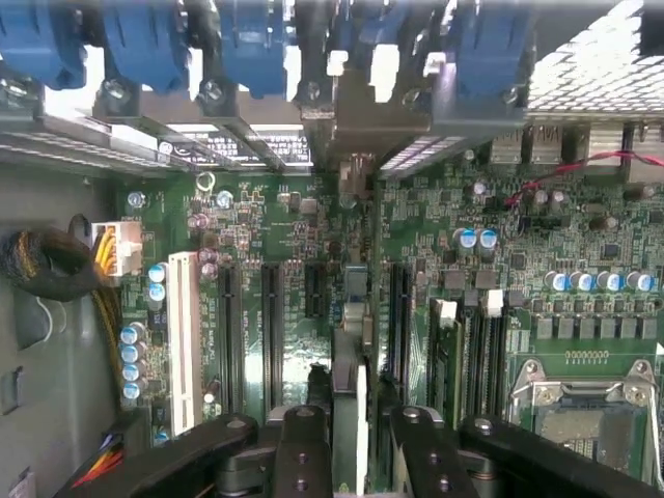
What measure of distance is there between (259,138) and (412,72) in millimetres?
48

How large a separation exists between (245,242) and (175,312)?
45 millimetres

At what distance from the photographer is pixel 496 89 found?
79 millimetres

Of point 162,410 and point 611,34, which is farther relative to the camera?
point 162,410

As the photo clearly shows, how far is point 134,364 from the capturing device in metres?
0.195

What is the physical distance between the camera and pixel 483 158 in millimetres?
184

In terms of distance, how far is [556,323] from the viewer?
0.197 m

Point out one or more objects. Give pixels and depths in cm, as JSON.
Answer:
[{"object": "motherboard", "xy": [258, 238], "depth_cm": 19.5}, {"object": "gpu", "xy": [353, 353], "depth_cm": 14.0}]

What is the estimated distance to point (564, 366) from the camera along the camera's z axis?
20.2 cm

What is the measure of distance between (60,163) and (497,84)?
0.506 ft

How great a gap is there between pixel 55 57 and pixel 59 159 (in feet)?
0.296

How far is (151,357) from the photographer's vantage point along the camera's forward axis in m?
0.197

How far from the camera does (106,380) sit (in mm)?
195

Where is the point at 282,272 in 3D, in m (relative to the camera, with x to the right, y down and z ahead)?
(-0.023, 0.009, 0.196)

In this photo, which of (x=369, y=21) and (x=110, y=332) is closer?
(x=369, y=21)

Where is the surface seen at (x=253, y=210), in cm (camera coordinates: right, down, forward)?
(-3.7, -2.1, 19.4)

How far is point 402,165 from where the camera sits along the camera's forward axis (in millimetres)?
161

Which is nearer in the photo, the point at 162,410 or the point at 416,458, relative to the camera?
the point at 416,458
